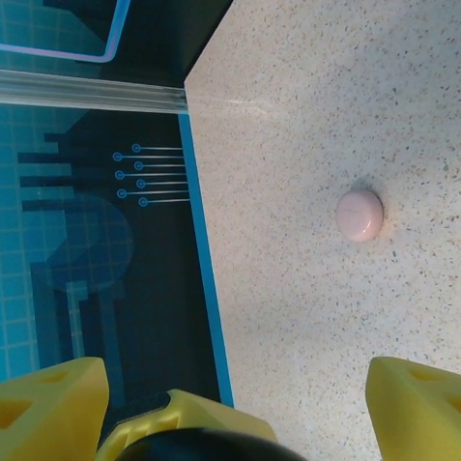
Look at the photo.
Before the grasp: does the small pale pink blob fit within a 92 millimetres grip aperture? yes
